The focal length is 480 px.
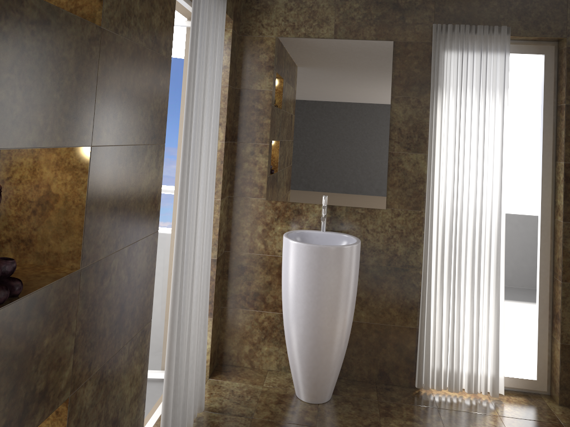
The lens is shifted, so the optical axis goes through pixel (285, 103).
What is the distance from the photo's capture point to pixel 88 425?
1486 millimetres

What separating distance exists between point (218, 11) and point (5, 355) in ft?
5.98

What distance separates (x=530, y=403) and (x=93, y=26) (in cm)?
318

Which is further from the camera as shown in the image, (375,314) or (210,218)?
(375,314)

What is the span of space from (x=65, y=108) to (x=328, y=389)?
229cm

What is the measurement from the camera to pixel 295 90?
3.16 meters

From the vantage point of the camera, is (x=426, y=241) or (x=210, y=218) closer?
(x=210, y=218)

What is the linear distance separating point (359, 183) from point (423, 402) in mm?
1295

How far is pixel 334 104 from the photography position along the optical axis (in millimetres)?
3118

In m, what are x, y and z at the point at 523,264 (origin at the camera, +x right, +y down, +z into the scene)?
(2.63, 1.78, 5.31)

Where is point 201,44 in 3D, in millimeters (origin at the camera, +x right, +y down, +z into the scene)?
(-393, -276, 2274)

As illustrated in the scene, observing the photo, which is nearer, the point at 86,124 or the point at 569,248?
the point at 86,124

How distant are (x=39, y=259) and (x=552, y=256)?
292 cm

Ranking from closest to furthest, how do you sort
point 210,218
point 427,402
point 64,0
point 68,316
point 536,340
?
1. point 68,316
2. point 64,0
3. point 210,218
4. point 427,402
5. point 536,340

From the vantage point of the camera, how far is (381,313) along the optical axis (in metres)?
3.00

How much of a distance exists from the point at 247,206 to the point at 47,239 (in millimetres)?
1814

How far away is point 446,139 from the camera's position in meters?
2.98

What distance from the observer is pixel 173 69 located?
301 centimetres

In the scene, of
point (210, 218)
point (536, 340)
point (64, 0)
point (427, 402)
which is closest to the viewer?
point (64, 0)

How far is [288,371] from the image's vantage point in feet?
9.97

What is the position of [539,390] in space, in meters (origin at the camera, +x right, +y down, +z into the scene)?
(1.56, 1.76, 2.95)

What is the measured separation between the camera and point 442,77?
119 inches

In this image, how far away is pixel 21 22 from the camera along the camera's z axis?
109cm
